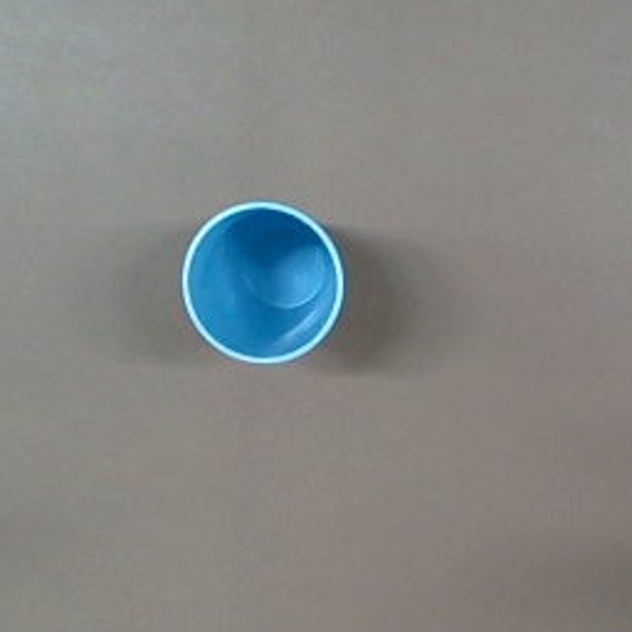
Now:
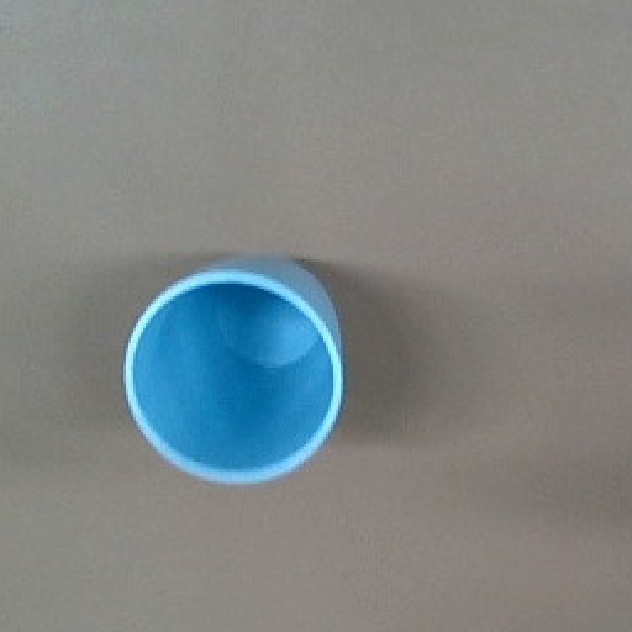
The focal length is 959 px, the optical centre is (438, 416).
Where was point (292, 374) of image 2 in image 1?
[303, 309]
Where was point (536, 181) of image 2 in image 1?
[487, 158]
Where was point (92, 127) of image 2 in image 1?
[151, 122]
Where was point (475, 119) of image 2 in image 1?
[439, 112]
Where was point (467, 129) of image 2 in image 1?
[434, 119]
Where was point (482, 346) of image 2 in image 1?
[450, 289]
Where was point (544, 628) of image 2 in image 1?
[509, 527]
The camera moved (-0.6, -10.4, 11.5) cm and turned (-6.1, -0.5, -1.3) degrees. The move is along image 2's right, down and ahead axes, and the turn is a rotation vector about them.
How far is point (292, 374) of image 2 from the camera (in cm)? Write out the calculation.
Same point in image 1: (303, 309)
Lens distortion: small
Corrected for the turn = (303, 309) rotated by (6.1, 0.5, 1.3) degrees = (313, 201)
Disparity in y = 201 − 374 = -173 px
Pixels from centre = 201 − 416 = -215 px
Depth = (focal length × move down − pixels from centre × move ahead) / disparity = (959 × (-10.4) − (-215) × 11.5) / (-173) = (-9973.6 − (-2472.5)) / (-173) = -7501.1 / (-173) = 43.4 cm
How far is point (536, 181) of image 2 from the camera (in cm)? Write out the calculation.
Same point in image 1: (487, 158)
Lens distortion: small
Corrected for the turn = (487, 158) rotated by (6.1, 0.5, 1.3) degrees = (505, 46)
Disparity in y = 46 − 181 = -135 px
Pixels from centre = 46 − 416 = -370 px
Depth = (focal length × move down − pixels from centre × move ahead) / disparity = (959 × (-10.4) − (-370) × 11.5) / (-135) = (-9973.6 − (-4255)) / (-135) = -5718.6 / (-135) = 42.4 cm
